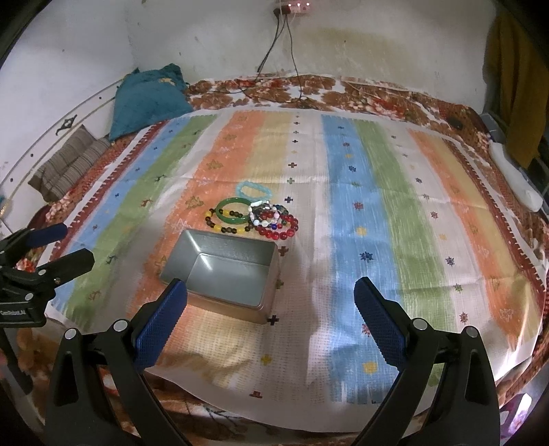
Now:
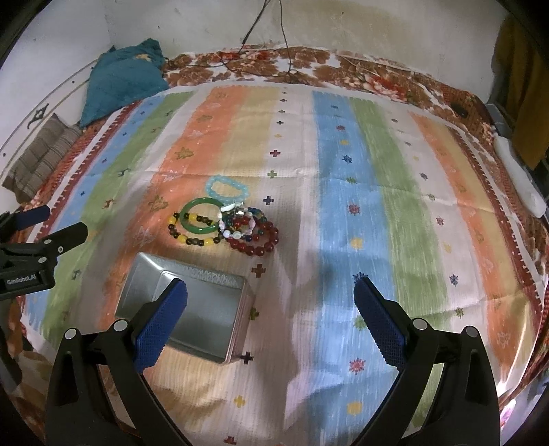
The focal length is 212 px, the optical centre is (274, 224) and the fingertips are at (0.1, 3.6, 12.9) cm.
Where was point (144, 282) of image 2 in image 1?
[185, 258]
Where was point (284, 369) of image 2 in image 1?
[306, 330]
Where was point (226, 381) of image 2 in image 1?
[253, 343]
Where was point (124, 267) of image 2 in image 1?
[164, 250]
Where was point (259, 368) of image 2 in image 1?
[284, 330]
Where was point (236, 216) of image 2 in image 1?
[263, 210]
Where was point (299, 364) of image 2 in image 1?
[319, 322]
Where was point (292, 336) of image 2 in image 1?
[312, 299]
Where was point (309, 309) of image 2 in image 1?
[325, 278]
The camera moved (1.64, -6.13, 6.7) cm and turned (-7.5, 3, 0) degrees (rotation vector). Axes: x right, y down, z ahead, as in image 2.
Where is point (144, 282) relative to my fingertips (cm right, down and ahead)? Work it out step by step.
Same point in image 1: (185, 258)
Lens distortion: too large to triangulate
Estimated depth ≈ 22.3 cm
Right of the camera ≈ -16.4 cm
Down from the camera ≈ 7.4 cm
Offset = (right, down, depth) - fingertips = (-16.4, 7.4, 22.3) - (0.1, 3.6, 12.9) = (-16.5, 3.8, 9.4) cm
Between the fingers? no
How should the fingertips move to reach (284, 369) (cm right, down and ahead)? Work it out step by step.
Same point in image 1: (306, 330)
Lens distortion: too large to triangulate
Estimated depth ≈ 19.5 cm
Right of the camera ≈ 1.2 cm
Down from the camera ≈ 16.1 cm
Offset = (right, down, depth) - fingertips = (1.2, 16.1, 19.5) - (0.1, 3.6, 12.9) = (1.1, 12.5, 6.6) cm
Between the fingers? no
